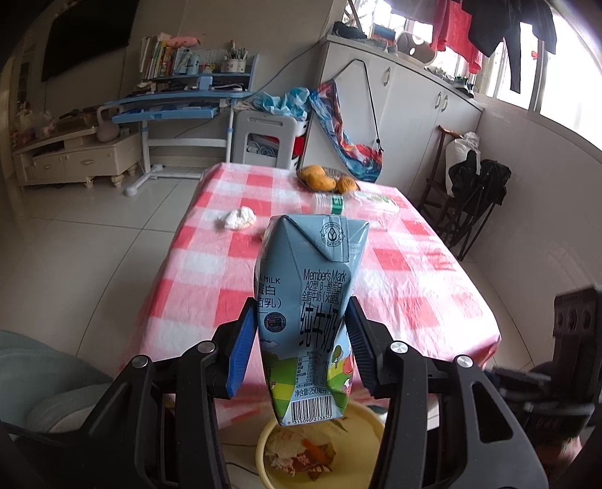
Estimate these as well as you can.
**If I'm looking through this camera, how far away is the blue paper milk carton located at column 307, row 312, in metres?**
0.103 meters

**Work out how far the point at column 274, row 83 is from the blue paper milk carton located at column 307, row 312. Report lengths in metres.**
1.503 meters

**Range to the point at column 223, row 130, in metres?**
1.291 meters

